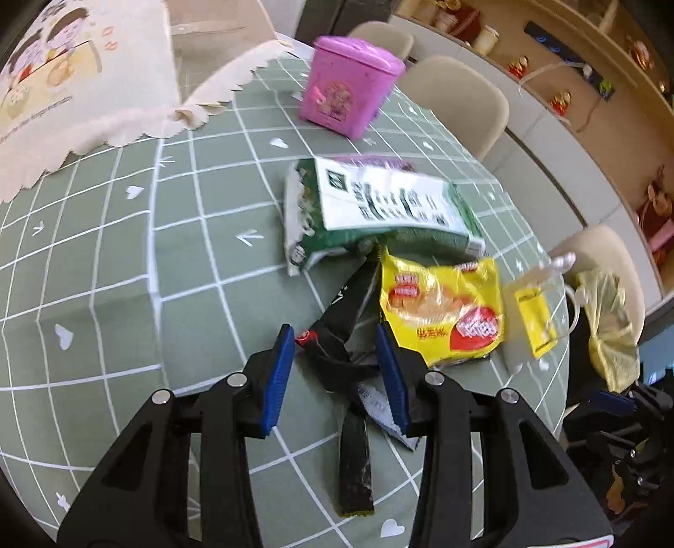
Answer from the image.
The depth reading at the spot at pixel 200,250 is 135 mm.
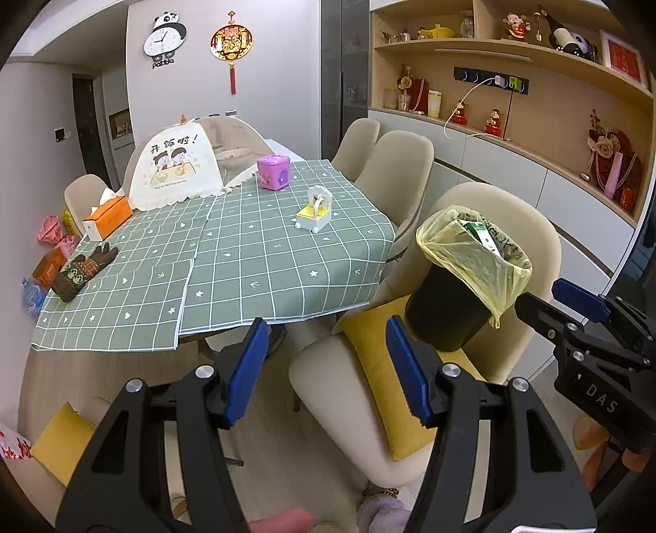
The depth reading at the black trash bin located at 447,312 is 468 mm.
